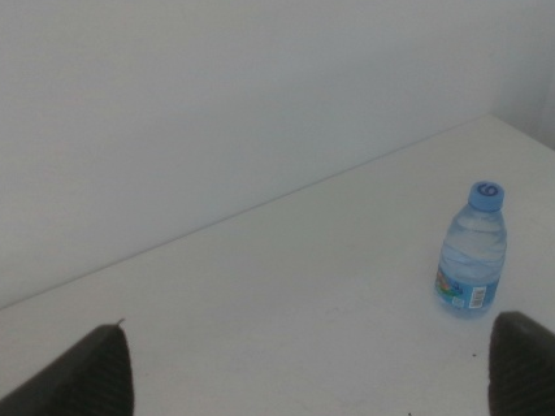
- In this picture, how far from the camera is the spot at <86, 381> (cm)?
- 9.8 centimeters.
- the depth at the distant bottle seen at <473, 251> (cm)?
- 57.0 centimeters.
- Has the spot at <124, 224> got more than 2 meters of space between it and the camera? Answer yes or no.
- No.
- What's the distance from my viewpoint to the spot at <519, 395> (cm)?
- 10.3 centimeters.
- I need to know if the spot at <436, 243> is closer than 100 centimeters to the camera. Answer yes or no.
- Yes.
